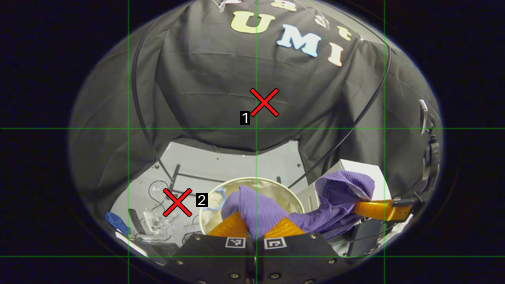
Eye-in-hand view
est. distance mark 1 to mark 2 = 99 centimetres
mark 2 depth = 58 centimetres
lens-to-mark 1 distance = 90 centimetres
